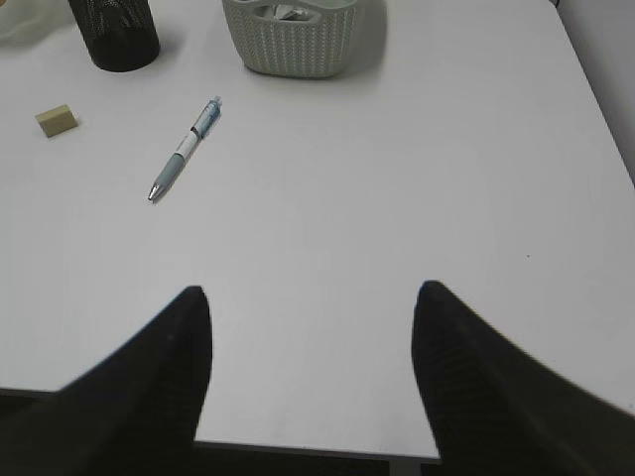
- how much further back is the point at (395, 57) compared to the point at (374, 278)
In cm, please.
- The point at (395, 57) is more remote from the camera than the point at (374, 278) by 18.0 centimetres.
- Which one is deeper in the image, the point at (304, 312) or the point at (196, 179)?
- When the point at (196, 179) and the point at (304, 312) are compared by camera distance, the farther is the point at (196, 179).
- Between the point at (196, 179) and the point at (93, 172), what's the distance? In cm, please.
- From the point at (196, 179) to the point at (93, 172) it is 9.6 centimetres.
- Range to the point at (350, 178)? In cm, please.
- The camera sees the point at (350, 178) at a depth of 45.0 centimetres.
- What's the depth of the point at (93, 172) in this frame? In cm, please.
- As far as I can tell, the point at (93, 172) is 45.2 centimetres from the camera.
